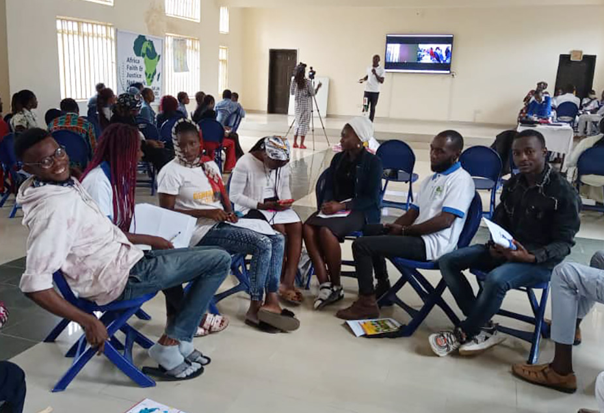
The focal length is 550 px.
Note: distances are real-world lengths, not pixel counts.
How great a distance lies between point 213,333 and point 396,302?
42.4 inches

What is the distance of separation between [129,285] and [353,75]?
13.9m

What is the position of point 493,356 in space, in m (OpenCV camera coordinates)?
(0.96, 0.75, 2.73)

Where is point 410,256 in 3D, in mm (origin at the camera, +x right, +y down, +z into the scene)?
(576, 265, 2902)

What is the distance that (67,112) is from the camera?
6.05 meters

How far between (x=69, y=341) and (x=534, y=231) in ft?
7.72

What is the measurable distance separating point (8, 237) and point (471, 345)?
11.9ft

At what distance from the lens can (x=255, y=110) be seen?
16.7 metres

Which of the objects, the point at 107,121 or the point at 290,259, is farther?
the point at 107,121

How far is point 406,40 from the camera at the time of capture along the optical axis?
14.7m

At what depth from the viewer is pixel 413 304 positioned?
3.40 meters

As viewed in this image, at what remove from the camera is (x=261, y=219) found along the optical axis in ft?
10.5

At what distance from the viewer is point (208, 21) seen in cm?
1340

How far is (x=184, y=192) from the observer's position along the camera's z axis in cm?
294

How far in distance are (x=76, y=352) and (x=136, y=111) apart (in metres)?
3.09

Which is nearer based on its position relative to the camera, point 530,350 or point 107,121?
point 530,350

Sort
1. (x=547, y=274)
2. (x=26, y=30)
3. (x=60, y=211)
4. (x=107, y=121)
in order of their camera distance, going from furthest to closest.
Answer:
(x=26, y=30), (x=107, y=121), (x=547, y=274), (x=60, y=211)

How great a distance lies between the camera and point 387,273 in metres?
3.42

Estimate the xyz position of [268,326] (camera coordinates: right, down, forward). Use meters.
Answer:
(-0.18, 0.63, 2.91)

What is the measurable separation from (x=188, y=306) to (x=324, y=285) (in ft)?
3.68

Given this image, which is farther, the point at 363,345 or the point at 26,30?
the point at 26,30

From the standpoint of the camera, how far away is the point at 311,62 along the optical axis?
1566cm

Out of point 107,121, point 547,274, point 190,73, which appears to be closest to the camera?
point 547,274
